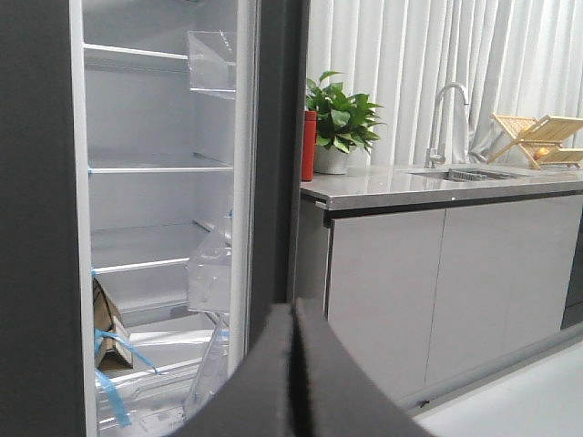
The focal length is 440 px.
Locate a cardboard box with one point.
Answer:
[104,319]

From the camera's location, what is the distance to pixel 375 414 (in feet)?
0.222

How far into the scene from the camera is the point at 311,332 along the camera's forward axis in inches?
3.74

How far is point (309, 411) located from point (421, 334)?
1.590m

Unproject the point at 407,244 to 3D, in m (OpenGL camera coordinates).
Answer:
(0.357, -0.112, -1.416)

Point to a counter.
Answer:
(437,182)

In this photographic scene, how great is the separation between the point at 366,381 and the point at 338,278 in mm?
1227

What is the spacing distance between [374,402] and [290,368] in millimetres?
20

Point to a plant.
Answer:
(342,117)

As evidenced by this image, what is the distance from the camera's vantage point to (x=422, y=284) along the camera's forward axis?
58.80 inches

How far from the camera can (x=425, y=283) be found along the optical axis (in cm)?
150.1

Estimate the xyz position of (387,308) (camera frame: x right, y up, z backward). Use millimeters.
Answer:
(294, -315, -1421)

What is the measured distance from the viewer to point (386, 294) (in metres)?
1.404

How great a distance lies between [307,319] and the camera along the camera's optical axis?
4.04 inches

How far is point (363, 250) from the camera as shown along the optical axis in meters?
1.323

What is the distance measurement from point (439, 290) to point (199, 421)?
1.595m

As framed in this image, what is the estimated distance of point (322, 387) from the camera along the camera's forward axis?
0.075 m
